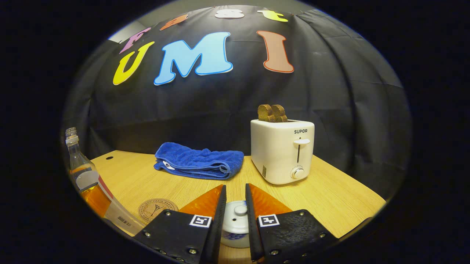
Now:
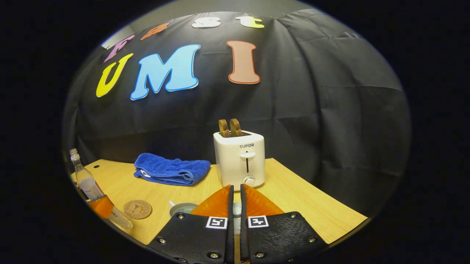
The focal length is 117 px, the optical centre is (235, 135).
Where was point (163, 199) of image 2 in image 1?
[192, 197]
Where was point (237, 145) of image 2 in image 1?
[291, 130]
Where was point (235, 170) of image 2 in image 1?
[286, 159]
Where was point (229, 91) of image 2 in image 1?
[263, 78]
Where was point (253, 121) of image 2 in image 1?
[289, 111]
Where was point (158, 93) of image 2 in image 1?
[186, 77]
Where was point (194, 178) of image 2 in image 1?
[231, 170]
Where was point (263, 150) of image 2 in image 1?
[313, 138]
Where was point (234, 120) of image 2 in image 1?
[277, 105]
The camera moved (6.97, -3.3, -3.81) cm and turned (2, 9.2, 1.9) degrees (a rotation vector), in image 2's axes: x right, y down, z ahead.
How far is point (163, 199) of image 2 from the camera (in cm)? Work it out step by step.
Same point in image 1: (192, 197)
Lens distortion: too large to triangulate
Estimated depth ≈ 22.3 cm
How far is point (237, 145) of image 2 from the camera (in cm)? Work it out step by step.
Same point in image 1: (291, 130)
Lens distortion: too large to triangulate
Estimated depth ≈ 26.4 cm
